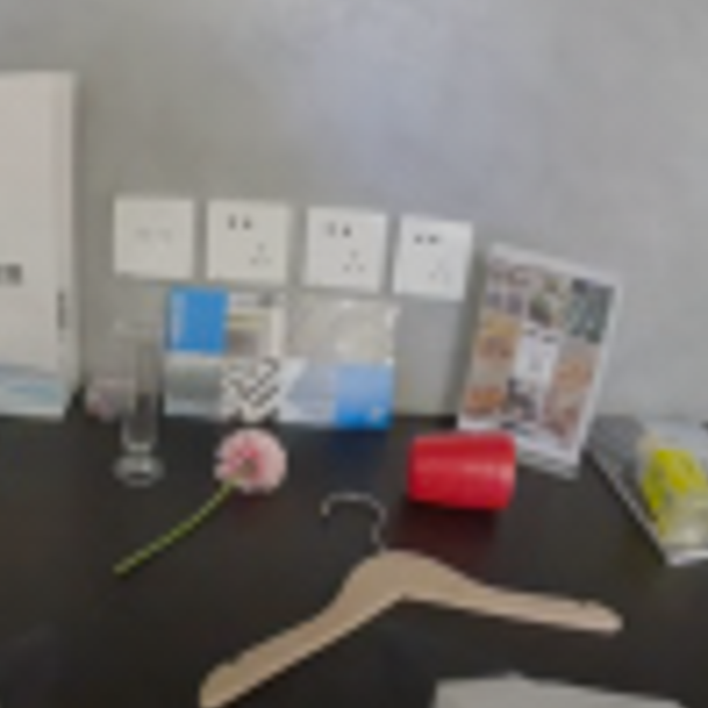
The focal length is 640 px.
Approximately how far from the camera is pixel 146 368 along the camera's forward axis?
1.682ft

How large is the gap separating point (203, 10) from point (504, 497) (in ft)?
1.820

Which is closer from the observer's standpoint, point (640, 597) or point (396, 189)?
point (640, 597)

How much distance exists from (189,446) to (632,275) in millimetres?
577

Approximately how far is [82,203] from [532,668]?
0.607 m

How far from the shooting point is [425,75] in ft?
2.045

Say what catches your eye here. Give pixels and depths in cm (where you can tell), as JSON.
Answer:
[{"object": "pink flower", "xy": [246, 468], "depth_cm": 54.8}, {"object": "plastic bag", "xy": [697, 489], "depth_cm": 51.9}, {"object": "red cup", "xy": [461, 475], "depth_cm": 53.5}, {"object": "glass", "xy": [139, 404]}, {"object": "wooden hanger", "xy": [396, 575]}]

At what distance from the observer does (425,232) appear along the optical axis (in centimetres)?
67.6

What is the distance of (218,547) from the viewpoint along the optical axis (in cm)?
46.3

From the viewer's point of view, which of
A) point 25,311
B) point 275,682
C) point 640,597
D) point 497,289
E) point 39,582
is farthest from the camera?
point 497,289

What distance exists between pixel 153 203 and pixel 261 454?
0.942ft

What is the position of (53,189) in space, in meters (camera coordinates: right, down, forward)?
(-0.273, -0.155, 0.517)

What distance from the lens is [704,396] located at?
2.729 feet

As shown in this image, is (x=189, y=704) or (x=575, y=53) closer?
(x=189, y=704)

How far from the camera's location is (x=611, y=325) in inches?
24.15

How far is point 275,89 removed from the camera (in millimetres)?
604

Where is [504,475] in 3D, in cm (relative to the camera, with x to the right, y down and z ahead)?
(13.6, 10.5, 53.5)

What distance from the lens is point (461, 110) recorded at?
25.31 inches
